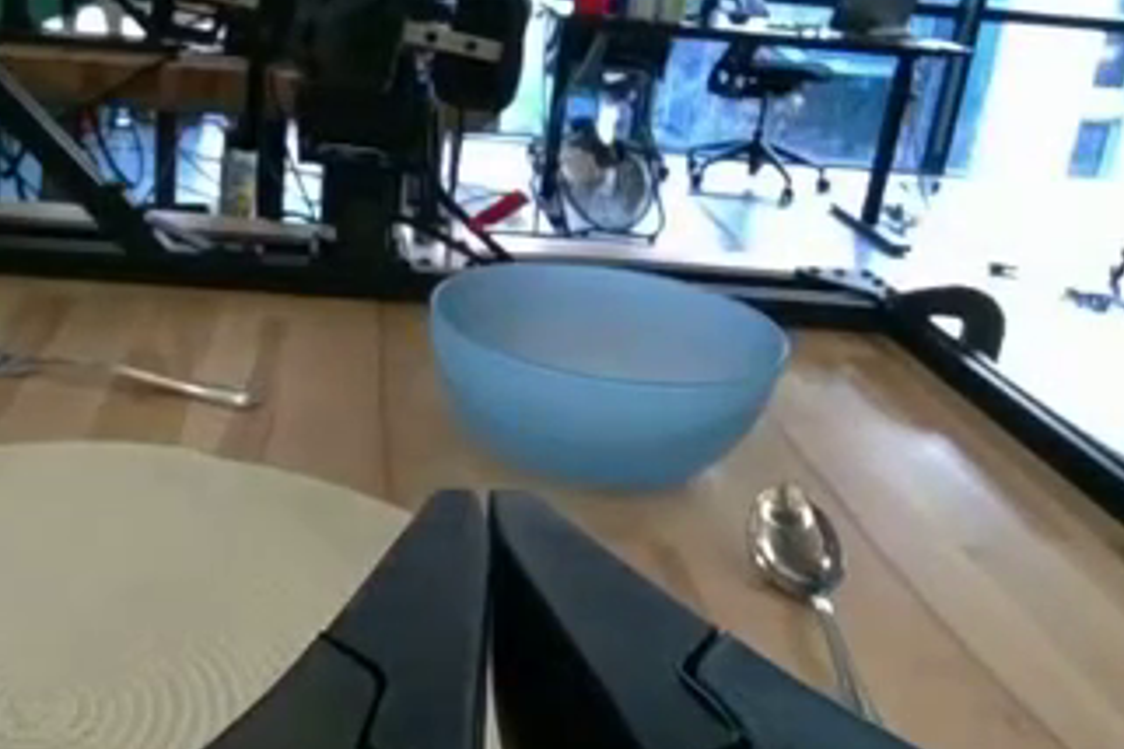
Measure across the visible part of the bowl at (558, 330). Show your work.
True size ~ 14.4 cm
Opposite edges: (439, 358), (767, 395)
Apparent size = sqrt((767 - 439)**2 + (395 - 358)**2) = 330 px
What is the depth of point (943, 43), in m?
4.095
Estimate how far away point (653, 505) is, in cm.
51.4
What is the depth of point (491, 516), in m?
0.099
